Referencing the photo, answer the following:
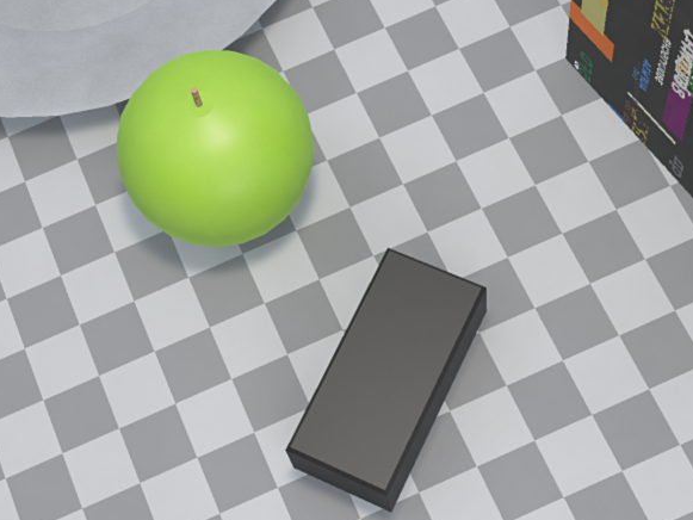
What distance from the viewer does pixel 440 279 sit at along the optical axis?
0.526m

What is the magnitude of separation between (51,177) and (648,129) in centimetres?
23.6

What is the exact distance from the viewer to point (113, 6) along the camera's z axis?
612 millimetres

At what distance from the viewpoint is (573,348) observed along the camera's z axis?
1.767 ft

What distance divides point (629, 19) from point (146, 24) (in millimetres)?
203

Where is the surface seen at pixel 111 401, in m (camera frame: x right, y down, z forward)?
(-0.088, 0.053, 0.547)

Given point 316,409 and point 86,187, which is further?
point 86,187

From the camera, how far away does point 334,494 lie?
1.722 ft

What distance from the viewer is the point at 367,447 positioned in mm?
503

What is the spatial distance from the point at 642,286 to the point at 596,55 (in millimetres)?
90

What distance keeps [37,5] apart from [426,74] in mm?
169

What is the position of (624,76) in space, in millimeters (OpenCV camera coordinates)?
(103, -68, 546)

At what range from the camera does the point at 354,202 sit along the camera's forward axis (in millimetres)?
570

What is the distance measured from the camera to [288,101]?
20.79 inches

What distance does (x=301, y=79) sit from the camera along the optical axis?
1.949ft
